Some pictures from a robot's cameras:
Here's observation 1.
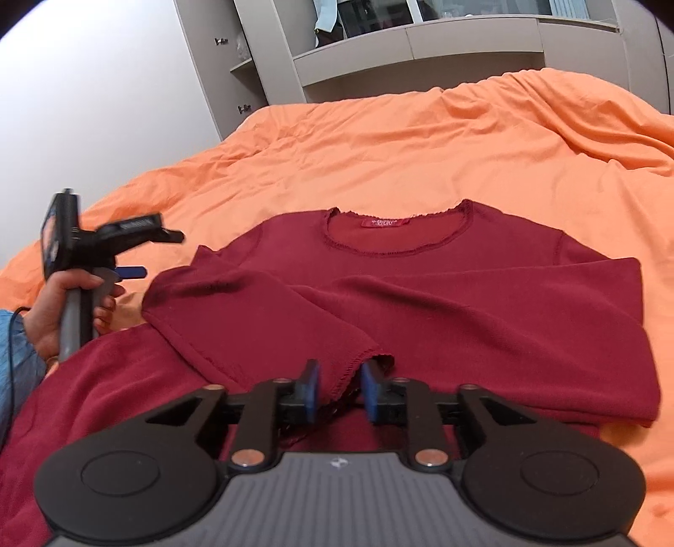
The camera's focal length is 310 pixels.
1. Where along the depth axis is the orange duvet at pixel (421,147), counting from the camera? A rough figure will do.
It's 576 millimetres away.
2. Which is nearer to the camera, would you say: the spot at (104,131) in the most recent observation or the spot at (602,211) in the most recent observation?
The spot at (602,211) in the most recent observation is closer.
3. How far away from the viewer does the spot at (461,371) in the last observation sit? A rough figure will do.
Somewhere near 159 millimetres.
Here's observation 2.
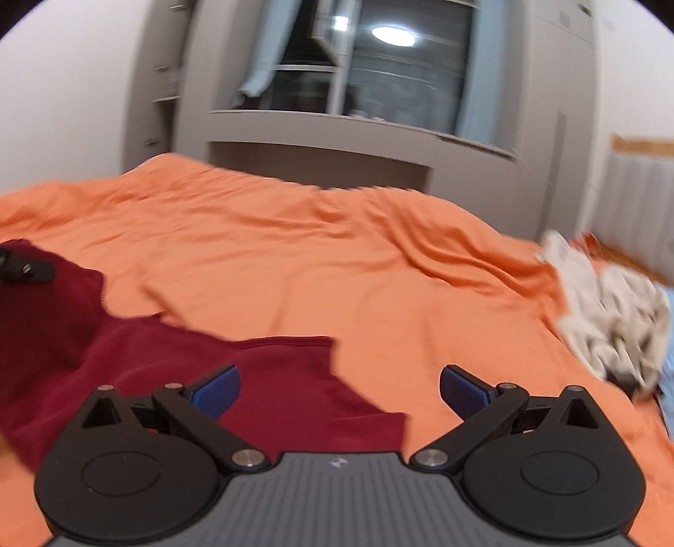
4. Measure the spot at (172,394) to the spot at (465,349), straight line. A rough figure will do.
Just about 378 millimetres.
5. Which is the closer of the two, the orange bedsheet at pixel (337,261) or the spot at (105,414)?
It's the spot at (105,414).
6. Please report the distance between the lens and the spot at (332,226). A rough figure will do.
811 millimetres from the camera.
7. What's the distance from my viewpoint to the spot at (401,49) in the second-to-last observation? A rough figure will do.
Roughly 1196 millimetres.
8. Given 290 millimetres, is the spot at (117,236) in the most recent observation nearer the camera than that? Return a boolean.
false
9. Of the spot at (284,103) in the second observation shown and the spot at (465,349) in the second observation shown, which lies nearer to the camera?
The spot at (465,349) in the second observation shown, it seems.
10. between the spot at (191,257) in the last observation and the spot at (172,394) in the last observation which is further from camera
My answer is the spot at (191,257) in the last observation.
